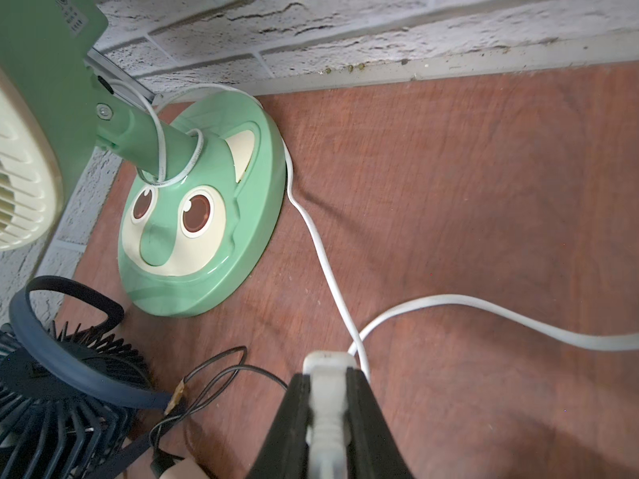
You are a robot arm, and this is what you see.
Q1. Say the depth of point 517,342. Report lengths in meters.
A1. Point 517,342 sits about 0.130 m away.

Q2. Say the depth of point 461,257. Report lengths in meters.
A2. Point 461,257 sits about 0.153 m away.

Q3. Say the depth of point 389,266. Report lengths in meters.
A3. Point 389,266 sits about 0.173 m away.

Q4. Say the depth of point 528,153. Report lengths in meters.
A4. Point 528,153 sits about 0.149 m away.

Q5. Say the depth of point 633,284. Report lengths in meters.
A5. Point 633,284 sits about 0.114 m away.

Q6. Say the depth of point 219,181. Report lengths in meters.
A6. Point 219,181 sits about 0.241 m away.

